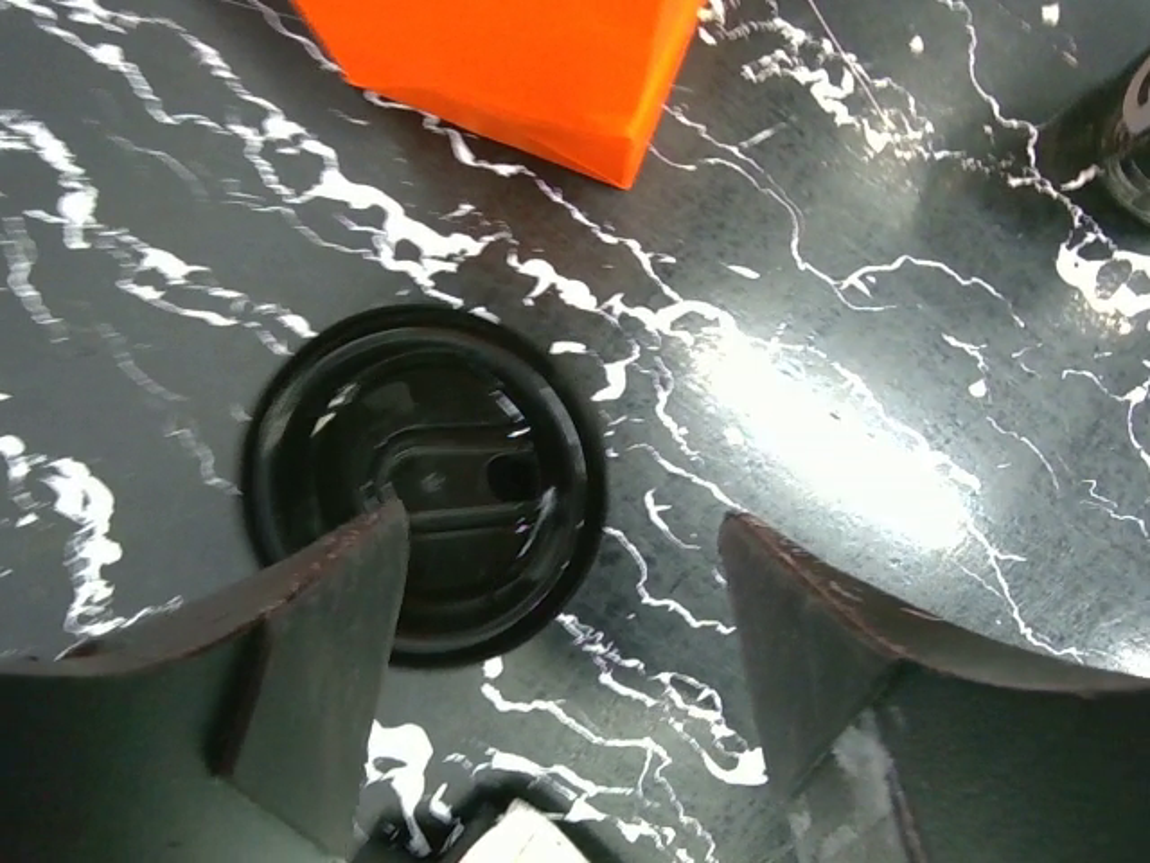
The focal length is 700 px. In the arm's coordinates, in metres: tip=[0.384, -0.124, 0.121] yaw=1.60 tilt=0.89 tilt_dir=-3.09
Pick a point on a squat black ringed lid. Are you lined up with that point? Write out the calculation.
Squat black ringed lid: at (428, 403)
Where the gripper would land if lowered straight down: (571, 519)
Error right in the image ≈ -0.038 m
Error up in the image ≈ 0.028 m
Image right, in the arm's axes = (cos(yaw), sin(yaw)) = (cos(1.60), sin(1.60)) = (-0.029, 1.000)
Image up, in the arm's axes = (-sin(yaw), cos(yaw)) = (-1.000, -0.029)
Move = error right * image right + error up * image up = -0.038 * (-0.029, 1.000) + 0.028 * (-1.000, -0.029) = (-0.027, -0.039) m
Target = tip + move = (0.384, -0.124) + (-0.027, -0.039) = (0.357, -0.163) m
Distance to move = sqrt((-0.027)^2 + (-0.039)^2) = 0.047 m
Lined up (within 0.02 m)? 0.047 >= 0.02, so no
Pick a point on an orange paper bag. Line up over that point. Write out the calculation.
Orange paper bag: at (561, 80)
Where the gripper would land if lowered straight down: (571, 519)
Error right in the image ≈ -0.005 m
Error up in the image ≈ 0.114 m
Image right, in the arm's axes = (cos(yaw), sin(yaw)) = (cos(1.60), sin(1.60)) = (-0.029, 1.000)
Image up, in the arm's axes = (-sin(yaw), cos(yaw)) = (-1.000, -0.029)
Move = error right * image right + error up * image up = -0.005 * (-0.029, 1.000) + 0.114 * (-1.000, -0.029) = (-0.114, -0.008) m
Target = tip + move = (0.384, -0.124) + (-0.114, -0.008) = (0.270, -0.132) m
Distance to move = sqrt((-0.114)^2 + (-0.008)^2) = 0.114 m
Lined up before the move (within 0.02 m)? 0.114 >= 0.02, so no
